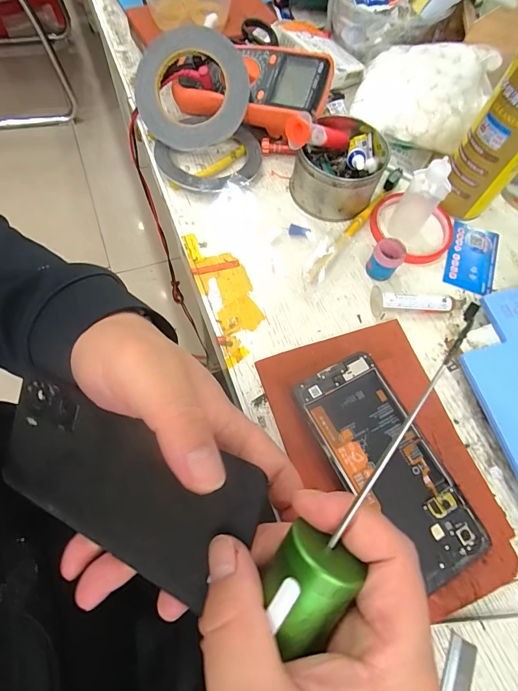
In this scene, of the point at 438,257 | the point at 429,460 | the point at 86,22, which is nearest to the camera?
the point at 429,460

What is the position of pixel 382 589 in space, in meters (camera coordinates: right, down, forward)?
(0.045, 0.089, 0.136)

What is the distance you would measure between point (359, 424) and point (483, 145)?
29.5cm

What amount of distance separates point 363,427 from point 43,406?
0.219 meters

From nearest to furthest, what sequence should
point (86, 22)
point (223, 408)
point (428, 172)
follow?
point (223, 408) < point (428, 172) < point (86, 22)

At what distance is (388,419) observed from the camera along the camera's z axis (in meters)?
0.288

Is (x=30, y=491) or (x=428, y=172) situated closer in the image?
(x=30, y=491)

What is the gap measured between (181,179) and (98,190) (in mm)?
1279

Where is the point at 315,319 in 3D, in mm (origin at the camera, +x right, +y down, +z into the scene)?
(56, -26, 366)

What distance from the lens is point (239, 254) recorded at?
0.386m

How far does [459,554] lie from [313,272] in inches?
10.41

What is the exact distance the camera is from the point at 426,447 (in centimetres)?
28.3

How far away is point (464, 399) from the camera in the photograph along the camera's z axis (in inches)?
13.60

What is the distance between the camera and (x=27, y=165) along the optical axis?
5.146 feet

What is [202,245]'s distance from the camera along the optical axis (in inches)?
15.38

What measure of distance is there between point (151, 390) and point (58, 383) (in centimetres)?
9.2

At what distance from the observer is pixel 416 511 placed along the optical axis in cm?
26.6

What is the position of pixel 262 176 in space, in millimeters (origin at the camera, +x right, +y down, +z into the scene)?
(4, -195, 429)

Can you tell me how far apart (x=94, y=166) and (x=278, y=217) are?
137.2 cm

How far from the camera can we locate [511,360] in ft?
1.116

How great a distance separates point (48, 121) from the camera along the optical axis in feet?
4.977

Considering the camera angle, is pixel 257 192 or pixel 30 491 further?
pixel 257 192

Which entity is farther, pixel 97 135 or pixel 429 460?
pixel 97 135
